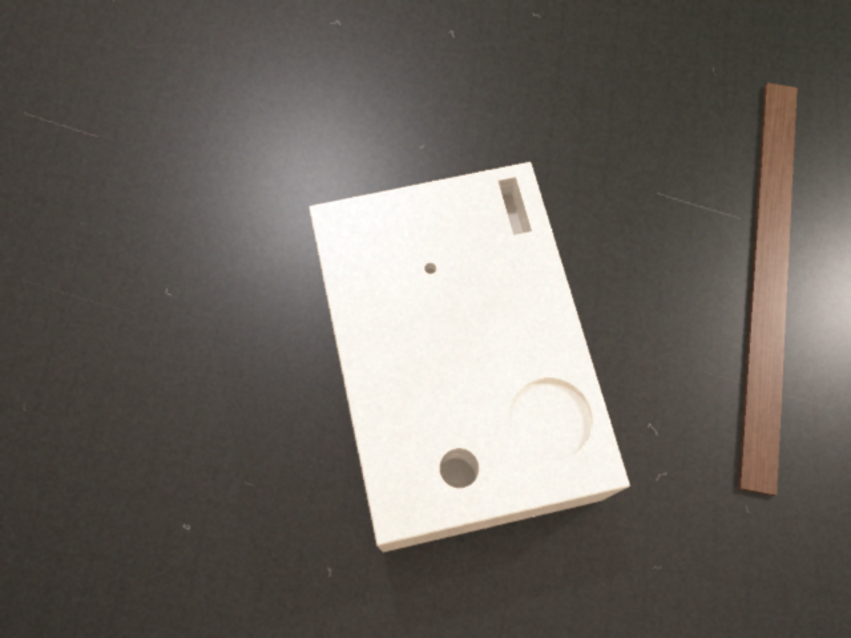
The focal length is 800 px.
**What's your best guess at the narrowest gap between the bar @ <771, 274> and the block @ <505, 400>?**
about 54 millimeters

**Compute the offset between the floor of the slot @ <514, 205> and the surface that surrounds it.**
about 15 millimeters

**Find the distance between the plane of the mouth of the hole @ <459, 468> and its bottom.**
about 23 millimeters

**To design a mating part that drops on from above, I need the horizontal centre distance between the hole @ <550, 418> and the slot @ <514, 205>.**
about 82 millimeters

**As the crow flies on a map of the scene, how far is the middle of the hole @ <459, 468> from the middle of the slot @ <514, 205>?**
about 102 millimeters

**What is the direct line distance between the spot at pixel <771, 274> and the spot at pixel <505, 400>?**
about 142 millimeters

